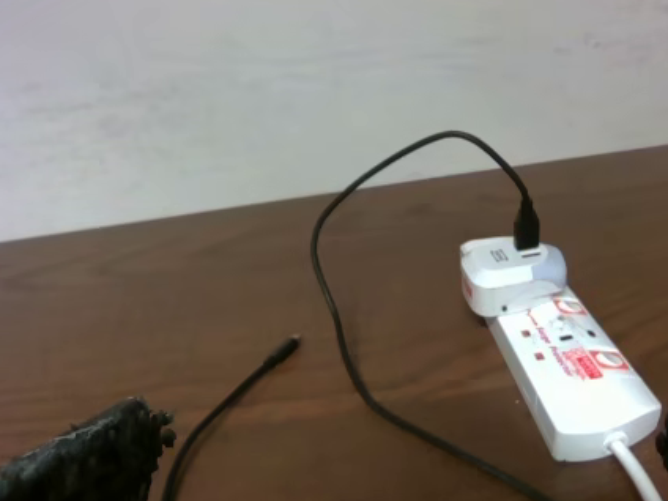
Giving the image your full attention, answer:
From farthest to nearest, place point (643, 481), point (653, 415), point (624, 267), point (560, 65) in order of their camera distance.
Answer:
point (560, 65) → point (624, 267) → point (653, 415) → point (643, 481)

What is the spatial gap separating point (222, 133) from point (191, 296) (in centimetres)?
20.3

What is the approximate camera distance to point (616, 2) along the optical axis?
52.9 cm

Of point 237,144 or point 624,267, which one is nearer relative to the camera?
point 624,267

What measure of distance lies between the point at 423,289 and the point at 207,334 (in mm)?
179

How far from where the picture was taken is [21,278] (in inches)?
22.36

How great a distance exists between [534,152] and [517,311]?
341mm

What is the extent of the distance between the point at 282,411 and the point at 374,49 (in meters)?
0.390

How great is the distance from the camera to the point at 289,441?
1.030ft

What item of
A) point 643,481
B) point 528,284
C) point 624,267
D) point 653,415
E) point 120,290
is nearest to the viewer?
point 643,481

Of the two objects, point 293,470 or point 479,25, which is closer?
point 293,470

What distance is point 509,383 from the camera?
321 millimetres

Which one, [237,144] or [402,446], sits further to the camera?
[237,144]

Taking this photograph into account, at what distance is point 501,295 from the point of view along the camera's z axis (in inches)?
13.21

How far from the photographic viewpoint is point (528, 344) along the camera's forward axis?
0.314 m

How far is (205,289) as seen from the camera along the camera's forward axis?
0.486 meters

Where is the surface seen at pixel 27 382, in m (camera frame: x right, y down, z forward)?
(-0.229, 0.100, 0.414)

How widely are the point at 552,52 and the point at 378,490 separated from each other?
0.503 metres

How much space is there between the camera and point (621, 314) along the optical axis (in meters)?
0.357

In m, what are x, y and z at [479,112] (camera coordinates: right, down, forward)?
(0.171, -0.161, 0.584)

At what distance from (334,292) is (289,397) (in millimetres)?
123

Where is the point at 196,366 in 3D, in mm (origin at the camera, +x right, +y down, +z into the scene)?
(-101, 86, 393)

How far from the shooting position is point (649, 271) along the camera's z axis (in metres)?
0.395
